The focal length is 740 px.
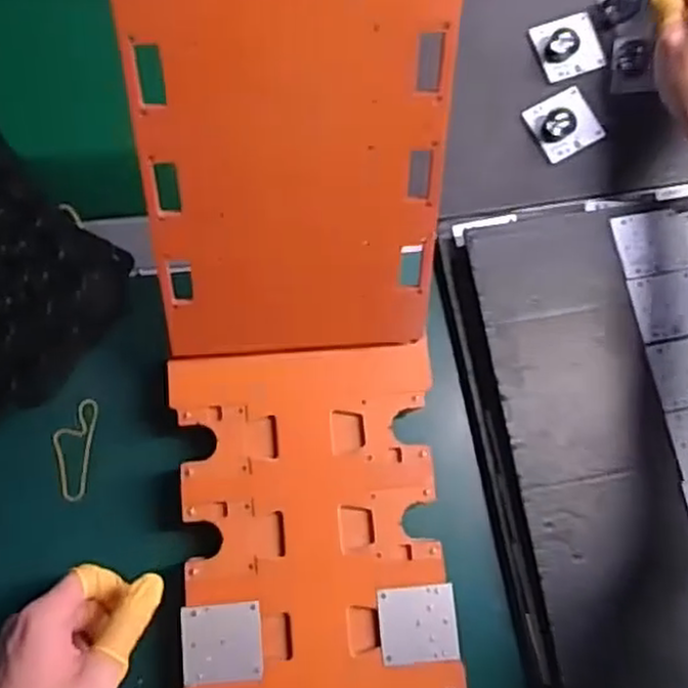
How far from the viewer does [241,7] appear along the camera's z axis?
343 mm

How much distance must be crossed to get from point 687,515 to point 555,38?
13.59 inches

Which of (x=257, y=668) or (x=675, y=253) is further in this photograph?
(x=675, y=253)

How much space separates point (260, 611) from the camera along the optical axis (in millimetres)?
446

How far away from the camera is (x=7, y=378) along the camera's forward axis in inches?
16.10

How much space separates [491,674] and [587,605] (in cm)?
7.5

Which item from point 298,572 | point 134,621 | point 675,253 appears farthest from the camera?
point 675,253

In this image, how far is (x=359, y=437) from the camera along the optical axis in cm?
47.7

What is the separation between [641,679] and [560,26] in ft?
1.470

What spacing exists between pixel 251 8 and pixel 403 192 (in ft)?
0.406

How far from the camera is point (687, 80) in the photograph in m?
0.497

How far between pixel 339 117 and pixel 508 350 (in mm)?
203

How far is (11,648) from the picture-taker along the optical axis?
0.380 m

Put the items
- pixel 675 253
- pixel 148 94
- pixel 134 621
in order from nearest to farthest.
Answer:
pixel 148 94 < pixel 134 621 < pixel 675 253

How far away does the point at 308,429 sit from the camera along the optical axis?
47.4 cm

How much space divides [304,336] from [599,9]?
0.335 meters

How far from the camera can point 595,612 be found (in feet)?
1.528

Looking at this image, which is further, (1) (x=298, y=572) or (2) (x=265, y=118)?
(1) (x=298, y=572)

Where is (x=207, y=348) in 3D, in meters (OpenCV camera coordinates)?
(-0.087, 0.003, 0.467)

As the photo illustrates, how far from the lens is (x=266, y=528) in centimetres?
45.8

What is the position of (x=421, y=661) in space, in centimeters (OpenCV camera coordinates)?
(4.6, 19.0, 44.7)

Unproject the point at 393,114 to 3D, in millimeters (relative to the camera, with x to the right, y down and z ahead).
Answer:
(25, -117, 381)
